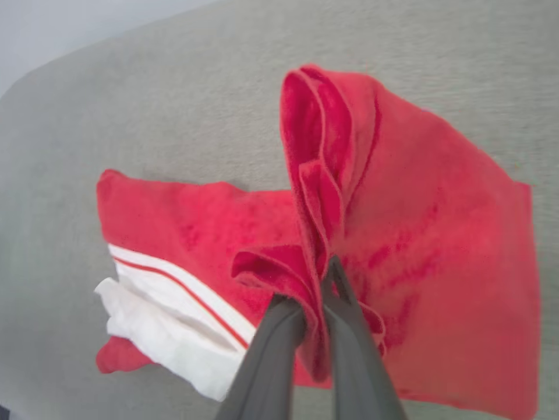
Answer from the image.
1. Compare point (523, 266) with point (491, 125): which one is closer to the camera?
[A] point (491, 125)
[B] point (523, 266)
B
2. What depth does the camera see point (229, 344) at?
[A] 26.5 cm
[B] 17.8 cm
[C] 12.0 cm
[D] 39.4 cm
B
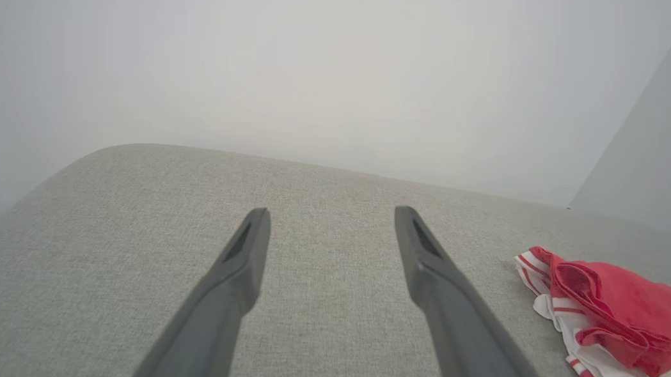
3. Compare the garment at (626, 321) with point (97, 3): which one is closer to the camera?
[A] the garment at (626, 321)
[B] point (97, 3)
A
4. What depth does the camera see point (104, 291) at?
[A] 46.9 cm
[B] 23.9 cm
B
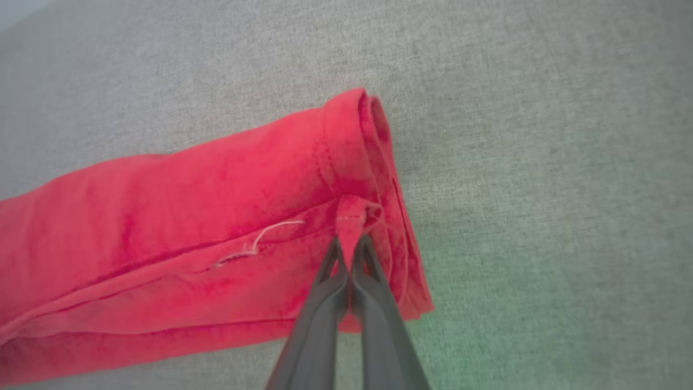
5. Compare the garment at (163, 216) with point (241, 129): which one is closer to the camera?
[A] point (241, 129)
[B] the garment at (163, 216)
B
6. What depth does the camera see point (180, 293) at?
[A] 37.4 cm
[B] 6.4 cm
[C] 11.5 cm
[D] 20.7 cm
C
